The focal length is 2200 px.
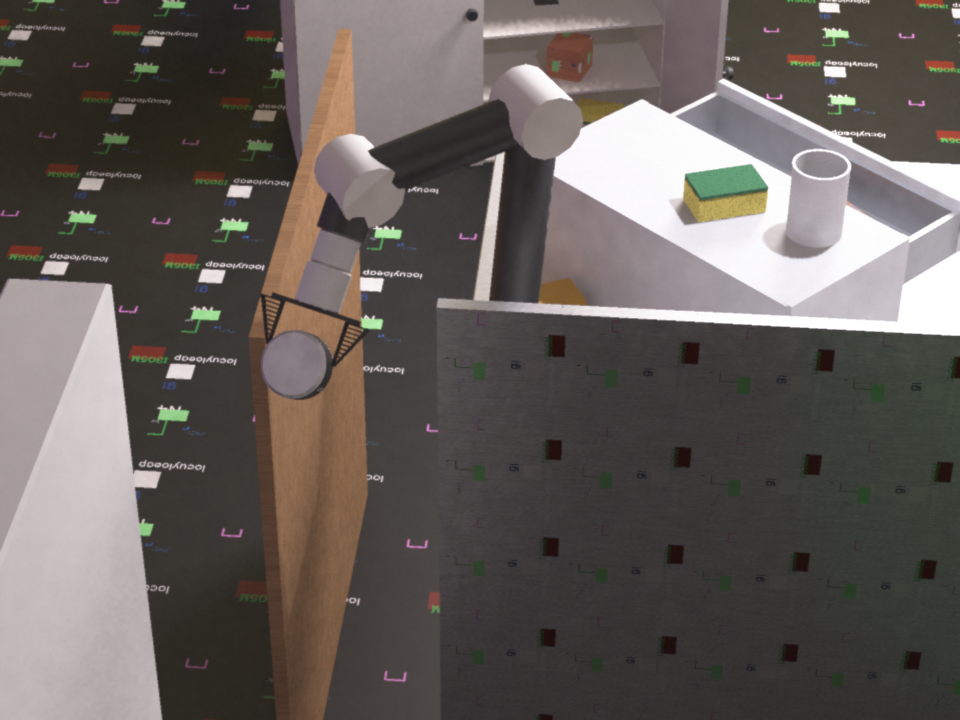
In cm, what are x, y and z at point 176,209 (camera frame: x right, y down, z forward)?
(-65.5, -32.5, 474.6)

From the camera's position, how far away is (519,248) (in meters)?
2.748

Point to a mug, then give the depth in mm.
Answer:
(817, 198), 2839 mm

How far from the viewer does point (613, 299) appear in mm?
3038

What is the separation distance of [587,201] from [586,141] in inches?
5.54

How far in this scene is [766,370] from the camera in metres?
2.706

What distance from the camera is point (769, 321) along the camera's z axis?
2671mm

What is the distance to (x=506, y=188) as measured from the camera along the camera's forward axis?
271.6 cm

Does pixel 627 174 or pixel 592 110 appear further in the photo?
pixel 592 110

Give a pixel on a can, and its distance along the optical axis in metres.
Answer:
(296,365), 2.699 metres

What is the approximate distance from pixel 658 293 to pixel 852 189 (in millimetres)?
375

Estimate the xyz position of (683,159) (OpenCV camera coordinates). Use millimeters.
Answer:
(283, -279, 3061)

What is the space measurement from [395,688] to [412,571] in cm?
28.5

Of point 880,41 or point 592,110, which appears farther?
point 880,41

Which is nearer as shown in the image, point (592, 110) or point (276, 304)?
point (276, 304)

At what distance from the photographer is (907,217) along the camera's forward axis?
3.079m

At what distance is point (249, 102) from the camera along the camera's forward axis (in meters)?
5.118

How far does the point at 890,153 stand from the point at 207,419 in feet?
5.700

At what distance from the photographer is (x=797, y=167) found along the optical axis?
9.444 feet
